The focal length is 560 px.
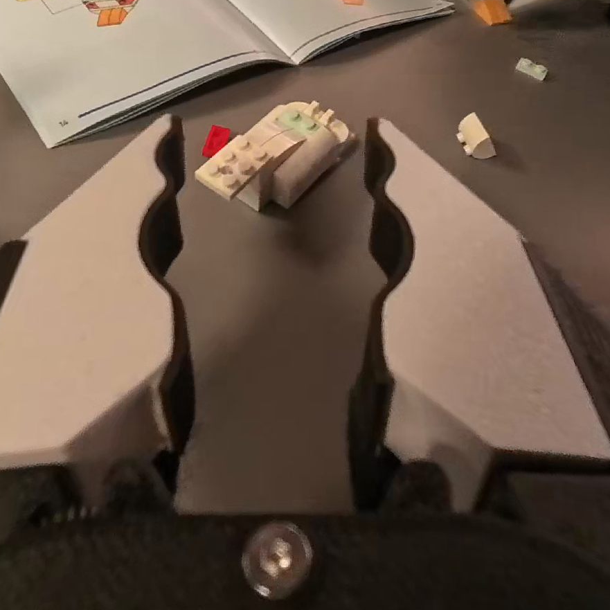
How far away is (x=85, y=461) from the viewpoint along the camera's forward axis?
6.7cm

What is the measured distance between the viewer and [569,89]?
0.295m

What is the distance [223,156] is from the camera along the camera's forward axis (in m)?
0.188

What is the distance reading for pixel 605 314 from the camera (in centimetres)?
22.2

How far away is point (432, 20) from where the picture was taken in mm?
305

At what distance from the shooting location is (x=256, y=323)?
19.1 centimetres

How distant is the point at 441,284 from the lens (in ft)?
0.286

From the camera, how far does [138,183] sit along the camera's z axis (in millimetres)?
103

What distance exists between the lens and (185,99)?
23.5 centimetres

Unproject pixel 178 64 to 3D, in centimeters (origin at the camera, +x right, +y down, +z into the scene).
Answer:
(-5.6, -10.8, 22.9)

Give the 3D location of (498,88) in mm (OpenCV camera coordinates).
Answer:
(104, -117, 284)

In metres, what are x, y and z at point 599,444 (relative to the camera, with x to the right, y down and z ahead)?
(0.033, 0.014, 0.070)
